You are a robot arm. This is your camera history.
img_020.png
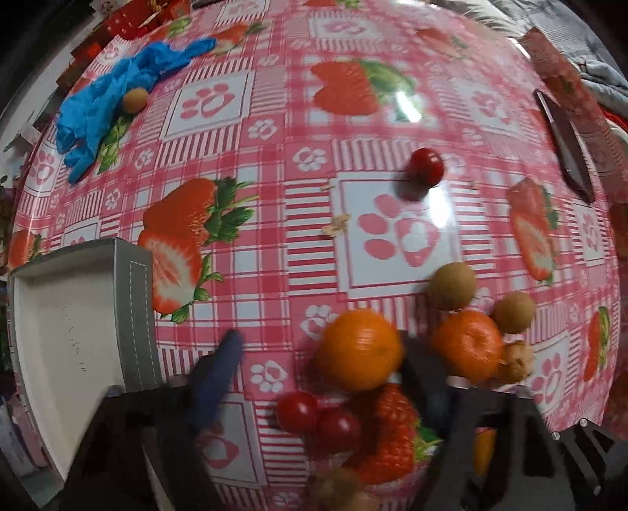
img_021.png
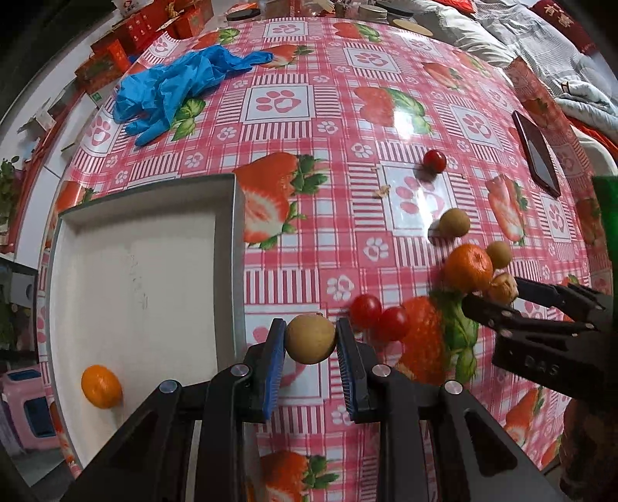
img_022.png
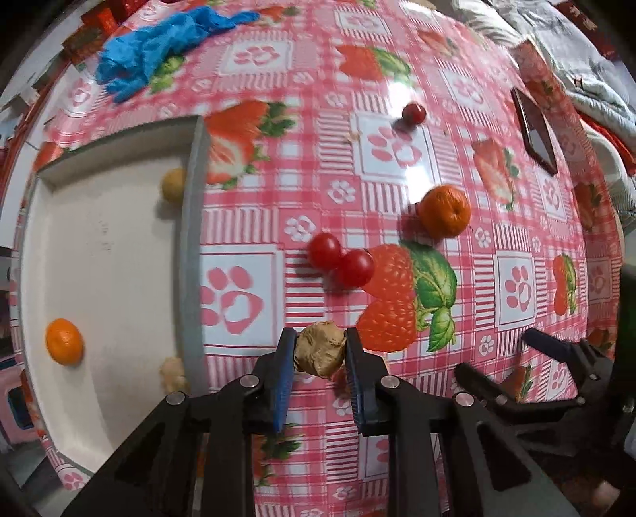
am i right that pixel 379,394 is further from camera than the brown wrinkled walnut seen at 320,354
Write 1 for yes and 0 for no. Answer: 0
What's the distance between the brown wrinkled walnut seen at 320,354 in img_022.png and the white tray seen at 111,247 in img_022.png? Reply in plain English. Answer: The direct distance between the brown wrinkled walnut seen at 320,354 in img_022.png and the white tray seen at 111,247 in img_022.png works out to 17.4 cm.
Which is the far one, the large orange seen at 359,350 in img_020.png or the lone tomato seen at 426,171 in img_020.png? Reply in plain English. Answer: Of the large orange seen at 359,350 in img_020.png and the lone tomato seen at 426,171 in img_020.png, the one with the larger depth is the lone tomato.
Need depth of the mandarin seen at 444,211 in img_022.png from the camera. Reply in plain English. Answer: The mandarin seen at 444,211 in img_022.png appears at a camera distance of 14.7 cm.
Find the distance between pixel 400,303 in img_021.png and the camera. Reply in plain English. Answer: Seen from the camera, pixel 400,303 in img_021.png lies at a depth of 16.8 cm.
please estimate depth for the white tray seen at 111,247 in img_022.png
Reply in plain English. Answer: The camera is separated from the white tray seen at 111,247 in img_022.png by 13.8 cm.
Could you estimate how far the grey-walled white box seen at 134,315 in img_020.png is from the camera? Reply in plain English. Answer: The distance from the camera to the grey-walled white box seen at 134,315 in img_020.png is 9.9 cm.
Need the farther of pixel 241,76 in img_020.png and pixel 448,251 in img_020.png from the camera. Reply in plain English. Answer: Between pixel 241,76 in img_020.png and pixel 448,251 in img_020.png, the one lying at greater depth is pixel 241,76 in img_020.png.
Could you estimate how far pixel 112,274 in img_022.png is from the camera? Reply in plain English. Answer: Looking through the camera, pixel 112,274 in img_022.png is about 13.7 cm away.
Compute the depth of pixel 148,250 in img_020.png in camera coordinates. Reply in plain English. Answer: The image puts pixel 148,250 in img_020.png at a depth of 12.9 cm.
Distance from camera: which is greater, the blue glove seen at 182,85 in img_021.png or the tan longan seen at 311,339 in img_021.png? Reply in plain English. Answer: Comparing the blue glove seen at 182,85 in img_021.png with the tan longan seen at 311,339 in img_021.png, the object at greater depth is the blue glove.
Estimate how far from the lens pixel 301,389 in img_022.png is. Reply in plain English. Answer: The camera is separated from pixel 301,389 in img_022.png by 15.3 cm.
